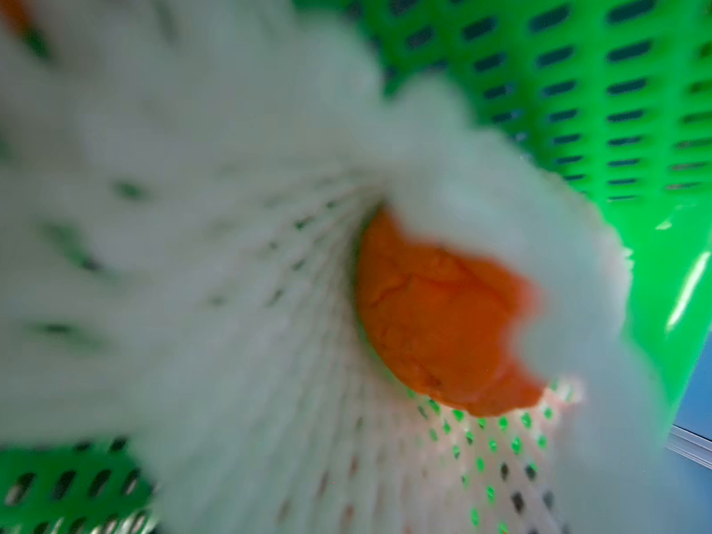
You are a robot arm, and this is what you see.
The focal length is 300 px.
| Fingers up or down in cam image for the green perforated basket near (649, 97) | Up. |
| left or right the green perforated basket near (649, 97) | Right. |
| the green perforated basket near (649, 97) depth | 0.061 m. |
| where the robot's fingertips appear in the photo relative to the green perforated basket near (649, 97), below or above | Below. |
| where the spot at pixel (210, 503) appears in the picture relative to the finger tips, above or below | Below. |
